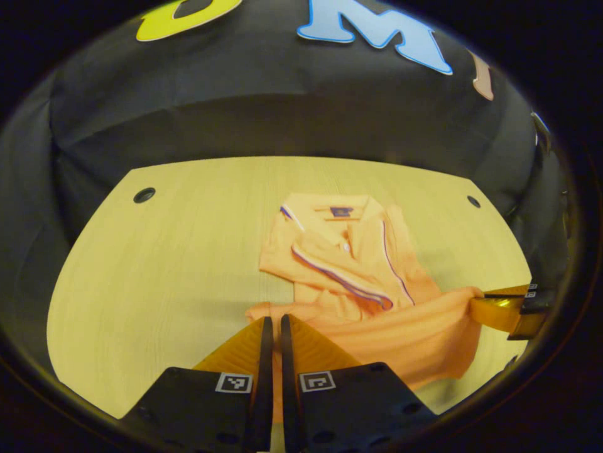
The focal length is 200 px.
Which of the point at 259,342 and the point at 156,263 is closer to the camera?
the point at 259,342

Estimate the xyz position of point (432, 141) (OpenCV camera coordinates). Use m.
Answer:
(0.395, -0.280, 0.448)

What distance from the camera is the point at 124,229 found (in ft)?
0.911

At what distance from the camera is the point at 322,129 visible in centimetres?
43.7

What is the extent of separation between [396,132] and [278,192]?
37.2cm

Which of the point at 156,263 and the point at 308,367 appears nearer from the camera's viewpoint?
the point at 308,367

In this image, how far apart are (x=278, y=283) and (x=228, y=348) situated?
0.497 ft

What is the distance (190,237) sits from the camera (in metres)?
0.271

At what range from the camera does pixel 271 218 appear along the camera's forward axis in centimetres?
32.6

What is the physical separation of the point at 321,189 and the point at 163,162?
1.482 feet

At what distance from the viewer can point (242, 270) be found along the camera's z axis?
0.240m

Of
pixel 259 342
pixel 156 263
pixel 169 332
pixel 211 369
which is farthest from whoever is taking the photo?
pixel 156 263

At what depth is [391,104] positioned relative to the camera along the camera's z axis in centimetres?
37.6

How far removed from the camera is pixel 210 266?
0.238m

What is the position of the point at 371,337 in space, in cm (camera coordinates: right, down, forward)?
(6.6, 11.0, 14.6)

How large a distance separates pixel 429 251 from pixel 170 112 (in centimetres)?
65.0

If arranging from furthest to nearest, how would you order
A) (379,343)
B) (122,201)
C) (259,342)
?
(122,201), (379,343), (259,342)

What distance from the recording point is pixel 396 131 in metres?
0.436

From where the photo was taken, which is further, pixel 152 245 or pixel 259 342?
pixel 152 245

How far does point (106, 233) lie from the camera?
0.266 m

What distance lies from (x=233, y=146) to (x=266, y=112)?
0.426 ft

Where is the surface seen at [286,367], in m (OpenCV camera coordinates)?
(-0.004, 0.071, 0.069)

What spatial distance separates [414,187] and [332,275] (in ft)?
1.233
